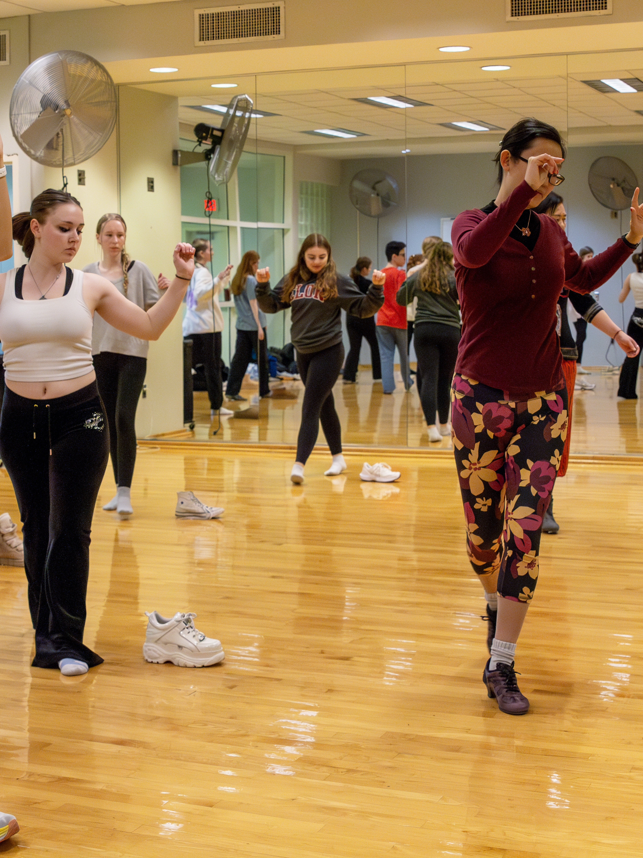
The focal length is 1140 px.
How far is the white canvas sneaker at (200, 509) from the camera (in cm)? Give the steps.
Edge pixels: (176, 504), (224, 509)
True size parallel to the image plane: about 27.6 cm
Apparent size = sqrt((224 - 176)^2 + (509 - 504)^2) = 48 px
Depth = focal length * true size / apparent size = 1140 * 27.6 / 48 = 655.5 cm
